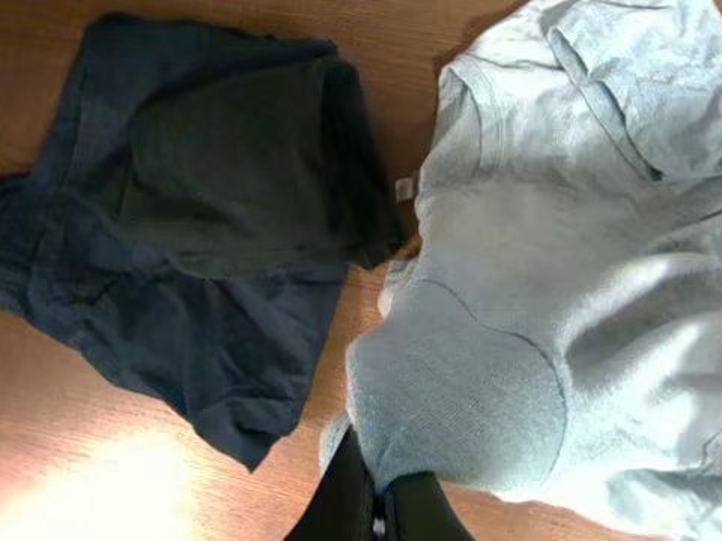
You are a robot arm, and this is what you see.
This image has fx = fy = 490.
Query: Give me the depth of the surface at (205,128). Use centimetres. Digits only.
Result: 34.8
Query: What's the spatial distance between the surface at (641,77) and the surface at (227,69) in centimetres? Digits only.
Result: 30.1
Query: Checking: how far is the surface at (641,77) from my camera right now in centimetres? Digits only.
Result: 32.7
Query: At what distance from the camera does the surface at (671,95) appear in centimetres? Digits only.
Result: 32.4
Query: Which is farther away in this picture, the surface at (227,69) or the surface at (303,178)?
Result: surface at (227,69)
Query: Estimate depth: the surface at (716,420). Use centimetres. Digits only.
Result: 29.2
Query: How far does the surface at (572,519) lie from the point of view of this shot in centimetres? Digits only.
Result: 35.2
Query: how far apart the surface at (303,178) and the surface at (671,95)
Use centimetres. Digits only.
Result: 25.8
